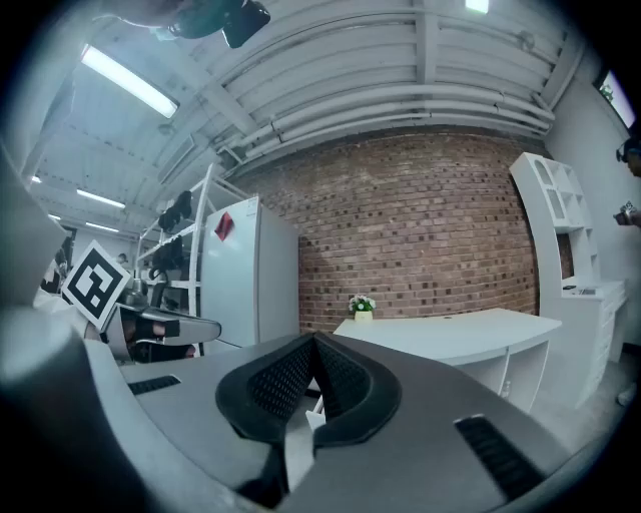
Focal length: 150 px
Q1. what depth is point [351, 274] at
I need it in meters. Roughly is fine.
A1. Approx. 1.16 m

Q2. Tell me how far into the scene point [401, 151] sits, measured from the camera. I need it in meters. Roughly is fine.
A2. Approx. 1.15 m

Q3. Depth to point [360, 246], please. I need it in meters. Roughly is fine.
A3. Approx. 1.17 m

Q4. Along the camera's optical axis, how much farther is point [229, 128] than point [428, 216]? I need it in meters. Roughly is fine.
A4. Approx. 0.25 m

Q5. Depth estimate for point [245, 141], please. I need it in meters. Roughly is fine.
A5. Approx. 1.28 m

